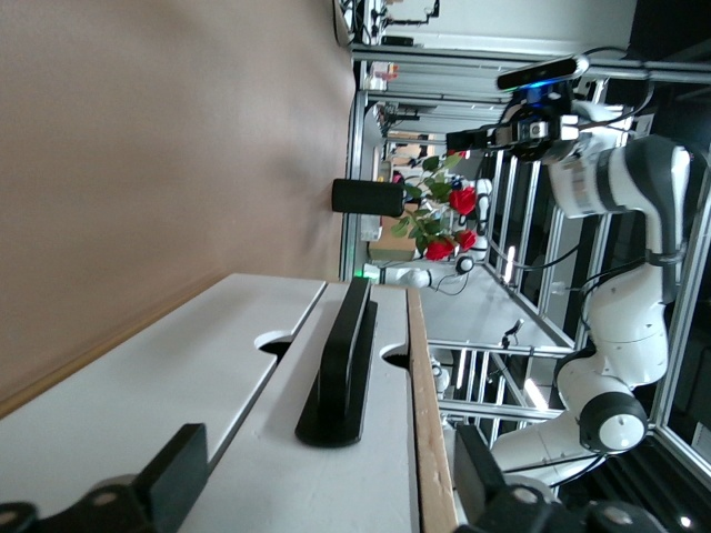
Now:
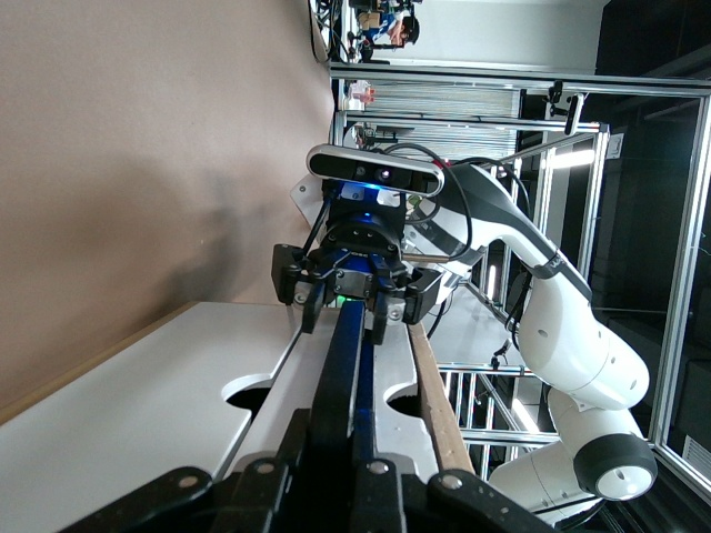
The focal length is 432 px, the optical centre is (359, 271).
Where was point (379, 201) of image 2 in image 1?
moved
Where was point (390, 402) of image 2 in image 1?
[385, 357]
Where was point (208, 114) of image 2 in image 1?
[240, 108]
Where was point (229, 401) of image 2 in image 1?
[260, 349]
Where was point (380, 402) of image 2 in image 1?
[376, 356]
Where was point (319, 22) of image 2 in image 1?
[342, 7]
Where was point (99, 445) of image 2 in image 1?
[169, 373]
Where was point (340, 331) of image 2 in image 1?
[349, 298]
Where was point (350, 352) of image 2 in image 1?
[353, 313]
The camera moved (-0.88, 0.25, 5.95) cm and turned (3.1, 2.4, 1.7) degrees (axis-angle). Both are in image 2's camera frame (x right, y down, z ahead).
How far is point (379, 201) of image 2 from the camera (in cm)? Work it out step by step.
In image 1: it moved, so can't triangulate
Depth ≈ 36.9 cm
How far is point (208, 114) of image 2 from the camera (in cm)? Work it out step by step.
In image 1: (240, 108)
Lens distortion: small
With the camera's turn undone = (240, 108) rotated by (-3.1, -2.4, -1.7) degrees = (218, 136)
Shift in y = 136 - 114 = 22 px
Pixels from centre = 136 - 271 = -135 px
Depth = (focal length × move down - pixels from centre × move ahead) / shift = (432 × 0.25 - (-135) × 5.95) / 22 = (108 - (-803.25)) / 22 = 911.25 / 22 = 41.4 cm
